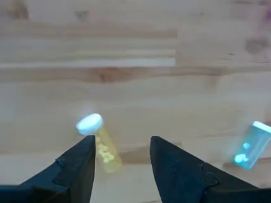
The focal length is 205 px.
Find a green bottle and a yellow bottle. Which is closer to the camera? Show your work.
Green bottle: at (251, 145), depth: about 27.8 cm
Yellow bottle: at (101, 145), depth: about 24.4 cm
Depths: 24.4 < 27.8
Answer: yellow bottle
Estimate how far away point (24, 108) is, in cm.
21.4
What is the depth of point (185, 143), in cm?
26.9
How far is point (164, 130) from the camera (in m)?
0.257
